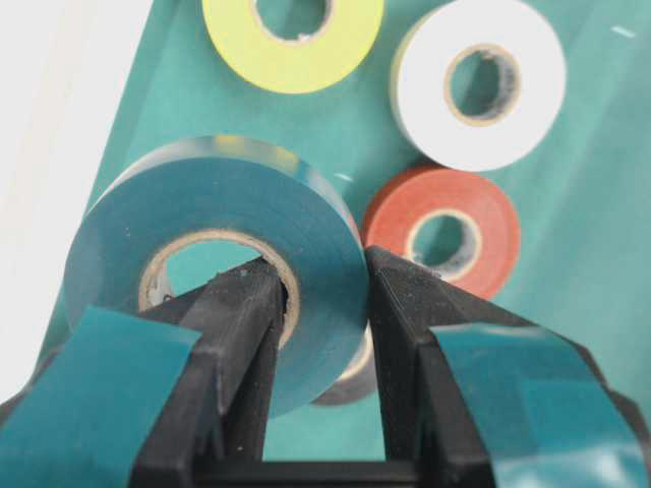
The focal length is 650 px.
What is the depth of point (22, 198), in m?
0.305
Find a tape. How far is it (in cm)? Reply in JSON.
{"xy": [308, 63], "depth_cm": 27.8}
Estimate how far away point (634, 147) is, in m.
0.328
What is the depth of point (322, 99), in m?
0.302
